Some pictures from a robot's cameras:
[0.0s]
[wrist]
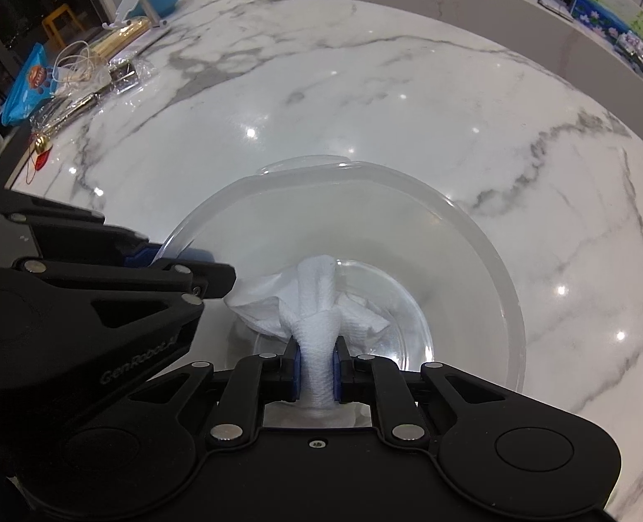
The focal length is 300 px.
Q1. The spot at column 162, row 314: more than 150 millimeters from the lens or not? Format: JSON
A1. {"answer": false}

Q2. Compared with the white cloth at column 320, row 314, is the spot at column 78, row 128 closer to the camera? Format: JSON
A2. {"answer": false}

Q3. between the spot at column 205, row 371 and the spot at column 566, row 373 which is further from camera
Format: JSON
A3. {"answer": "spot at column 566, row 373"}

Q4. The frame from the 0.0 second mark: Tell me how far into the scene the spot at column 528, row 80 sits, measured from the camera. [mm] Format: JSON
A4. {"answer_mm": 277}

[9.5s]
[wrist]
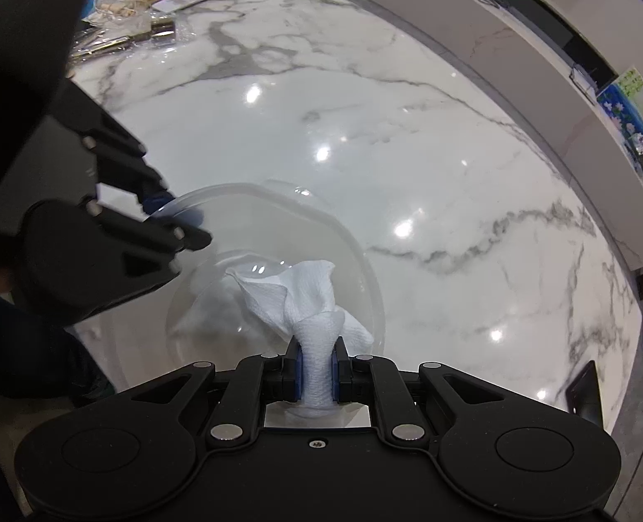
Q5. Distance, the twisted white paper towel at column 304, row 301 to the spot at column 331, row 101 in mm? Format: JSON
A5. {"answer_mm": 262}

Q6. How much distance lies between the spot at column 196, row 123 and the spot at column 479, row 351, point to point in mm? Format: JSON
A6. {"answer_mm": 362}

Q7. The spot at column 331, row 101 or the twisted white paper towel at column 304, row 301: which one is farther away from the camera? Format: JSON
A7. {"answer": "spot at column 331, row 101"}

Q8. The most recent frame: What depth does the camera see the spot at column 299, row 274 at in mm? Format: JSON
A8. {"answer_mm": 156}

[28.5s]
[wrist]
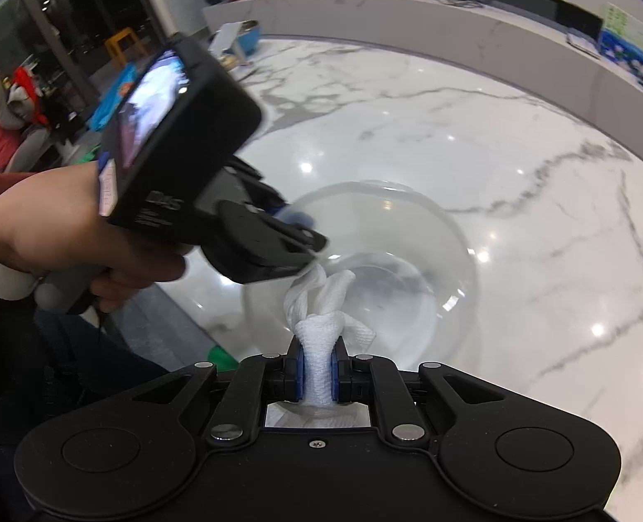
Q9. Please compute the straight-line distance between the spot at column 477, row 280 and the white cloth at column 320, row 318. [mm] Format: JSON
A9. {"answer_mm": 203}

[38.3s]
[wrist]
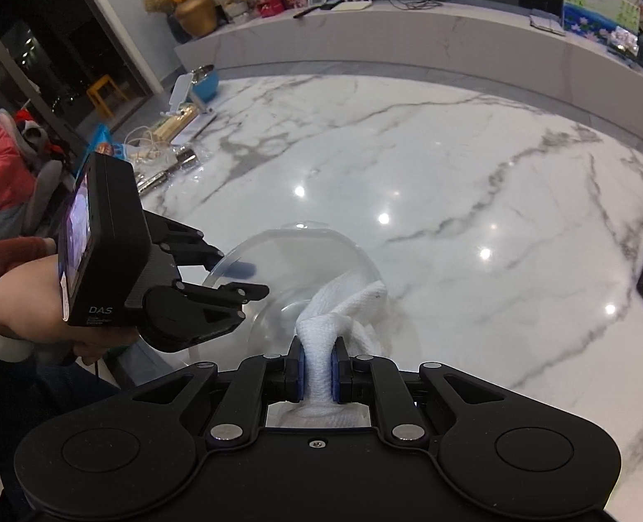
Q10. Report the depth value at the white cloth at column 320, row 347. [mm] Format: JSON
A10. {"answer_mm": 118}

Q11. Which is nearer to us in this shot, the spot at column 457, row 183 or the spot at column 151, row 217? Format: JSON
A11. {"answer": "spot at column 151, row 217"}

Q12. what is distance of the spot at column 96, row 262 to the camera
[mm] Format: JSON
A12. {"answer_mm": 116}

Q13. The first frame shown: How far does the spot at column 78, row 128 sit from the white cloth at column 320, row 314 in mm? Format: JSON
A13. {"answer_mm": 424}

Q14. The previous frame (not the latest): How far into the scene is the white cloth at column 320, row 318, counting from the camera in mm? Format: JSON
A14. {"answer_mm": 130}

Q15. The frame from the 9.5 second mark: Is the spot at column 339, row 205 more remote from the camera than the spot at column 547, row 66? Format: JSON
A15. {"answer": false}

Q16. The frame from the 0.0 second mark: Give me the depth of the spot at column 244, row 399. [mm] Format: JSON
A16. {"answer_mm": 68}

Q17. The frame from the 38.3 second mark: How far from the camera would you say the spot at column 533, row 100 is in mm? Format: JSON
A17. {"answer_mm": 996}

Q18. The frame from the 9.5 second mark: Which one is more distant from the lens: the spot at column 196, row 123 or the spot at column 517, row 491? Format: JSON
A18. {"answer": "spot at column 196, row 123"}

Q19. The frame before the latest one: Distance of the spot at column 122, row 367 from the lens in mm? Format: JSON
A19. {"answer_mm": 343}

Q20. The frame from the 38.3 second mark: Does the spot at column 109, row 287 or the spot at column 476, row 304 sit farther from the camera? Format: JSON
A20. {"answer": "spot at column 476, row 304"}

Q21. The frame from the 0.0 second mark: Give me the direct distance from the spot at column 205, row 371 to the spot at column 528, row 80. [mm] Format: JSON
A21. {"answer_mm": 441}

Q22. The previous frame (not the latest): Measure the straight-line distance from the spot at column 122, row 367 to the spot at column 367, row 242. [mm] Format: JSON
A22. {"answer_mm": 359}

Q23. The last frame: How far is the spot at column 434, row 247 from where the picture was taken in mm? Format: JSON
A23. {"answer_mm": 309}

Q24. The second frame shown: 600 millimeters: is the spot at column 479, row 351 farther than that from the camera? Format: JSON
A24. {"answer": false}

